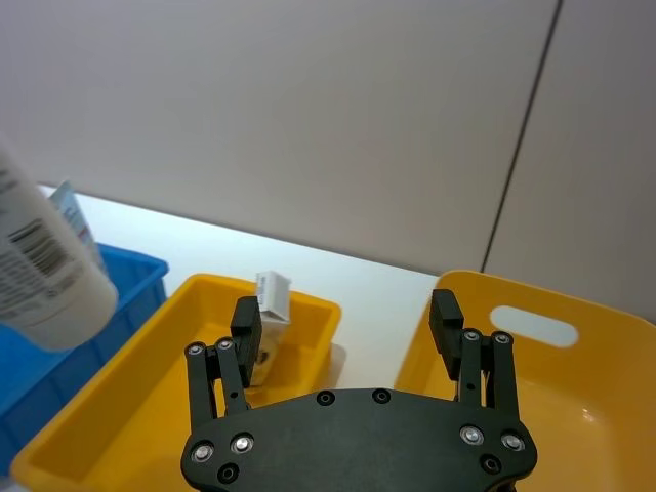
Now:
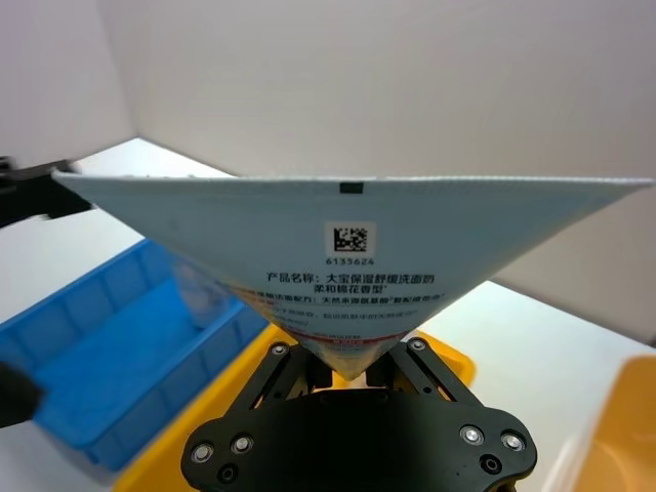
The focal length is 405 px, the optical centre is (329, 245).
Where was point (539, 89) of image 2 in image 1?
[362, 93]
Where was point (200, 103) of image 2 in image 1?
[66, 125]
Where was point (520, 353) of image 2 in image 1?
[381, 306]
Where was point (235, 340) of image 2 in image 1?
[126, 329]
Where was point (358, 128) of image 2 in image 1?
[226, 137]
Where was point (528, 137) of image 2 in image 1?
[361, 132]
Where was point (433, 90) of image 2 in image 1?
[284, 99]
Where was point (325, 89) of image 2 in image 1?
[192, 104]
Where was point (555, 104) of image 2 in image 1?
[374, 104]
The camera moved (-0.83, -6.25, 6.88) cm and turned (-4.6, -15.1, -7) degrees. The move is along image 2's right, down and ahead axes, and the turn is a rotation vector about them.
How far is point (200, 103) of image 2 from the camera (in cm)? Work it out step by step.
Match in image 1: (66, 125)
Lens distortion: small
Without the rotation = (66, 125) rotated by (4.6, 15.1, 7) degrees = (209, 82)
Disparity in y = 82 - 103 = -21 px
Pixels from centre = 82 - 245 = -163 px
Depth = (focal length × move down - pixels from centre × move ahead) / disparity = (405 × (-6.25) - (-163) × 6.88) / (-21) = (-2531.25 - (-1121.44)) / (-21) = -1409.81 / (-21) = 67.1 cm
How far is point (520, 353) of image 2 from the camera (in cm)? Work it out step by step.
Match in image 1: (381, 306)
Lens distortion: small
Without the rotation = (381, 306) rotated by (4.6, 15.1, 7) degrees = (488, 289)
Disparity in y = 289 - 353 = -64 px
Pixels from centre = 289 - 245 = 44 px
Depth = (focal length × move down - pixels from centre × move ahead) / disparity = (405 × (-6.25) - 44 × 6.88) / (-64) = (-2531.25 - 302.72) / (-64) = -2833.97 / (-64) = 44.3 cm
